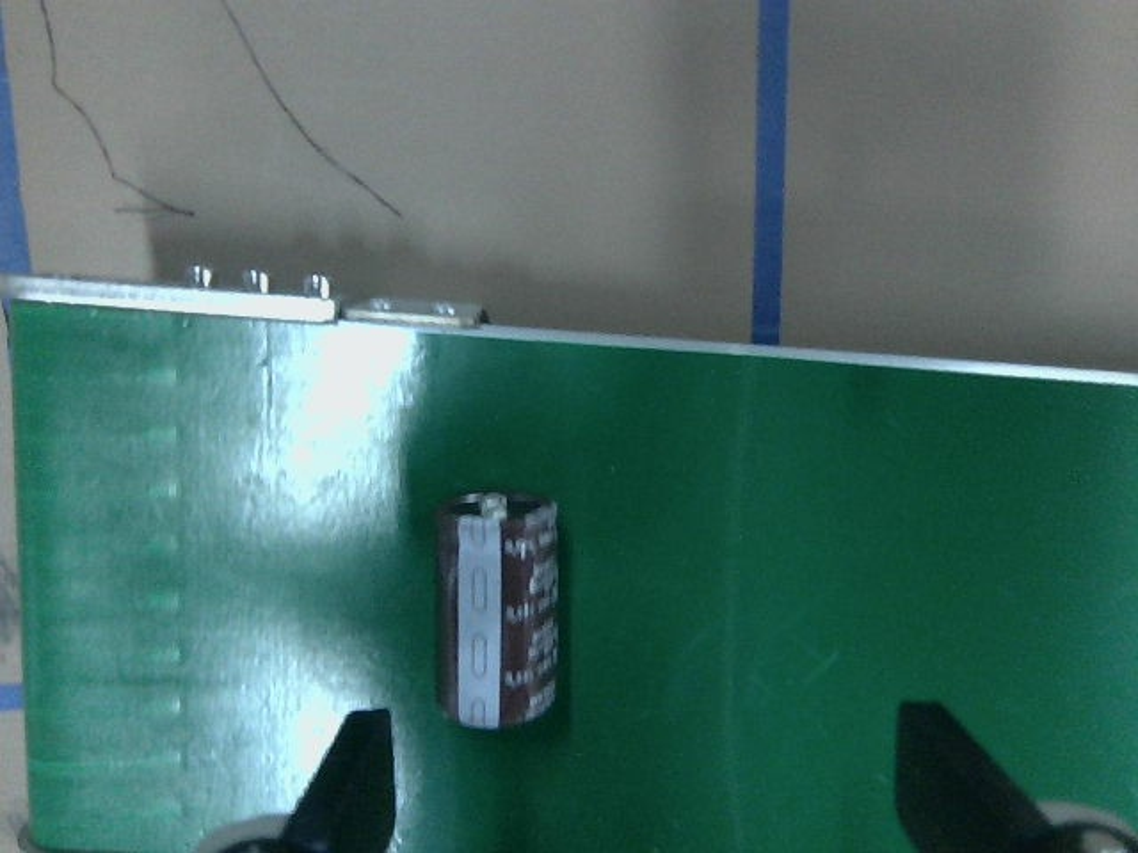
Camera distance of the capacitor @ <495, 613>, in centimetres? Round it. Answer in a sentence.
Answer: The capacitor @ <495, 613> has a depth from the camera of 20 centimetres.
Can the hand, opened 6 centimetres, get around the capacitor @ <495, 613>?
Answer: Yep
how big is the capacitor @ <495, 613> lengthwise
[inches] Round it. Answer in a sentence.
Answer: The longest visible dimension of the capacitor @ <495, 613> is 2 inches.
